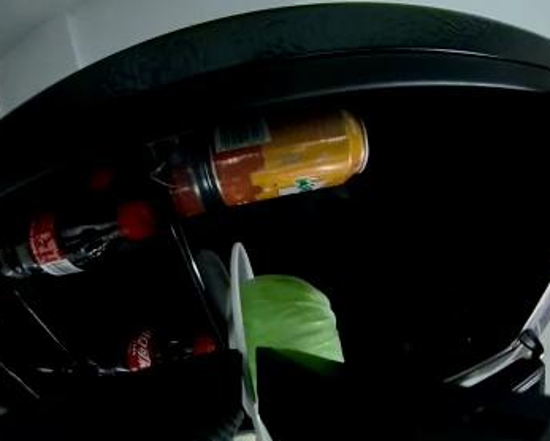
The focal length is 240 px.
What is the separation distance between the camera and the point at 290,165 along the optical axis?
143mm

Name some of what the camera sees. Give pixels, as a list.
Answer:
- cabbage [292,318]
- orange drink bottle [275,162]
- plate [238,268]

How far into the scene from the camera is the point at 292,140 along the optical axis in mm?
140

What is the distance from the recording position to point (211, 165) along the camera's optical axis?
0.14m

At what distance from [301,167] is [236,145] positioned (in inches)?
1.63

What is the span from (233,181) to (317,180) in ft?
0.17

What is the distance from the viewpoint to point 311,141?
5.56 inches

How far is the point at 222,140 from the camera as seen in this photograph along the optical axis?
13.5 centimetres

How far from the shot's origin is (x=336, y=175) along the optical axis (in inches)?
6.01

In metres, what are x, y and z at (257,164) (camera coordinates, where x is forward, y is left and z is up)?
(0.139, 0.010, 0.033)

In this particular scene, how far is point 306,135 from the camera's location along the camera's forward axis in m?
0.14

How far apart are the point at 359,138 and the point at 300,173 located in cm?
4.4

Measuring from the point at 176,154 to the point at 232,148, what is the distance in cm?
3.6

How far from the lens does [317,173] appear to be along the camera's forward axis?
149 mm

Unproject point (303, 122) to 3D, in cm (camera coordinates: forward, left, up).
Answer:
(14.1, -1.8, 6.0)
